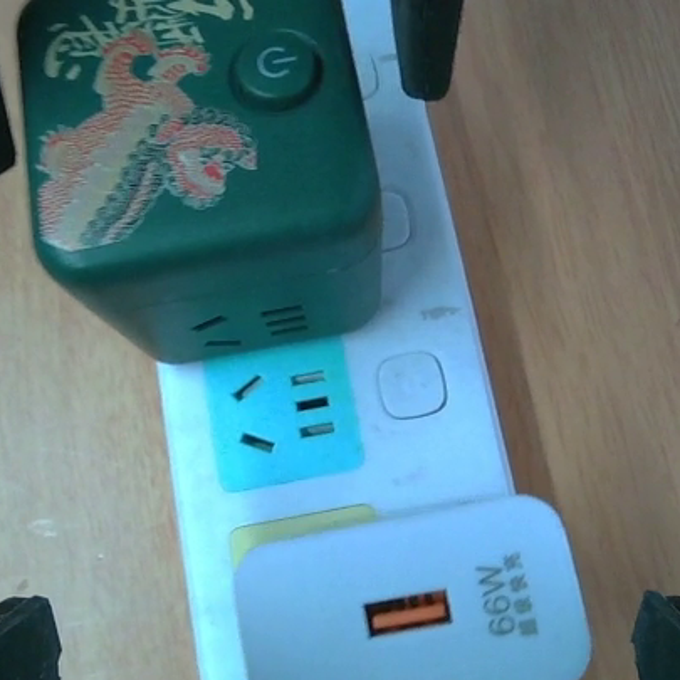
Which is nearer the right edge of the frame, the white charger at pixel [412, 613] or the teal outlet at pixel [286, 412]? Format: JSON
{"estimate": "the white charger"}

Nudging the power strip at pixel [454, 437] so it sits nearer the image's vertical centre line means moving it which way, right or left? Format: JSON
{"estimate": "left"}

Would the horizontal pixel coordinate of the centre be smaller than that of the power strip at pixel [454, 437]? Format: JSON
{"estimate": "yes"}

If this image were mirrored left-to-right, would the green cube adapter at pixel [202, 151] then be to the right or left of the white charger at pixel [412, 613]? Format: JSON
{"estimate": "right"}

